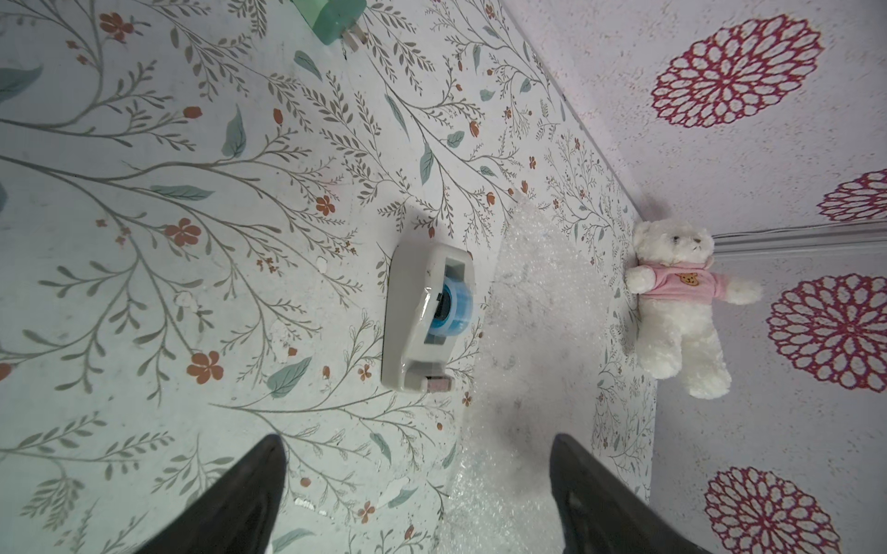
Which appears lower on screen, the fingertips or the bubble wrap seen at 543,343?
the fingertips
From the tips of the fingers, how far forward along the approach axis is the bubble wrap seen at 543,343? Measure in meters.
around 0.247 metres
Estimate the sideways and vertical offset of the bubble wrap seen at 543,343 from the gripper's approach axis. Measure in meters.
0.152 metres to the right, 0.159 metres down
